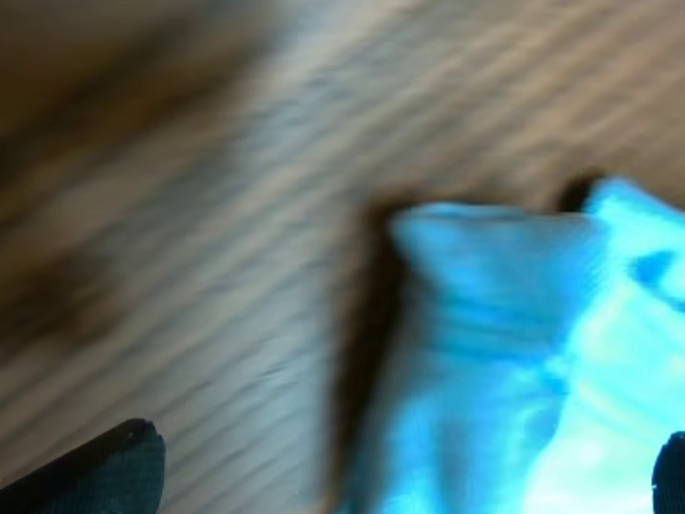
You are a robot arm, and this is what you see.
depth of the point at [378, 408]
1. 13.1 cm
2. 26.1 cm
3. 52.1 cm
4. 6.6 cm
1
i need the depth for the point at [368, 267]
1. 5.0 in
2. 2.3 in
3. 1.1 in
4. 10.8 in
1
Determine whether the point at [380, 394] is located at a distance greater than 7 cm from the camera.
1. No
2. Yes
2
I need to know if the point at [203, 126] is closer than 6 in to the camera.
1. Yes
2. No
1
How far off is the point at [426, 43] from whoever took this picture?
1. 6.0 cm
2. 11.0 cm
2
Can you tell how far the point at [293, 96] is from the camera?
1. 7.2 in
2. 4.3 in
2
